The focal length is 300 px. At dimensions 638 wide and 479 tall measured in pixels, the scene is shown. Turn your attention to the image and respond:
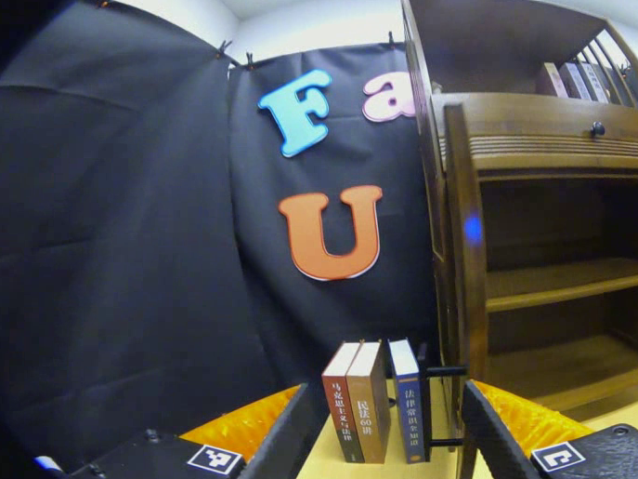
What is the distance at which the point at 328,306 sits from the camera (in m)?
0.865

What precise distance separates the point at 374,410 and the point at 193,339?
487mm

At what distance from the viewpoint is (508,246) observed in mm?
632

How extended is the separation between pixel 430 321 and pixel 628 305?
1.947 ft

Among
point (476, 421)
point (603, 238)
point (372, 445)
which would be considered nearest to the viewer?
point (476, 421)

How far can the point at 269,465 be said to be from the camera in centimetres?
7.3

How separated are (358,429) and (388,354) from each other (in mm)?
164

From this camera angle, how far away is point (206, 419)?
0.605 m

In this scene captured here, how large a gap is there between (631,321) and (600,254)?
0.236 meters

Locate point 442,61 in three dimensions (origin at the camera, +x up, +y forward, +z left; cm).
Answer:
(61.3, 68.2, -32.0)

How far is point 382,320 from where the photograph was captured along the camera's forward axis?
2.732ft

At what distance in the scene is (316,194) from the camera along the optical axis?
874mm

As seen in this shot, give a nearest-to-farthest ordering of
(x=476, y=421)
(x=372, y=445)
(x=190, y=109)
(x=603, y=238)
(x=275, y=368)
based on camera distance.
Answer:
(x=476, y=421) → (x=372, y=445) → (x=603, y=238) → (x=190, y=109) → (x=275, y=368)

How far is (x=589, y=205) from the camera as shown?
0.566 metres

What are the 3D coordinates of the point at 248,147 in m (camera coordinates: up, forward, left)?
(0.332, 0.905, 0.240)

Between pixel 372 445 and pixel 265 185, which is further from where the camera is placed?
pixel 265 185

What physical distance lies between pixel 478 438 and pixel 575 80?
87.1cm

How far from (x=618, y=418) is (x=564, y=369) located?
0.677ft

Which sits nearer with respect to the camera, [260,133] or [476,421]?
[476,421]

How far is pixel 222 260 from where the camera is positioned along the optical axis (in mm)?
810

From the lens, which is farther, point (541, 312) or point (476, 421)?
point (541, 312)

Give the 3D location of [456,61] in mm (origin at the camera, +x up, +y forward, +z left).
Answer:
(617, 670, -360)

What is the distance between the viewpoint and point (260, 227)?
0.891 meters
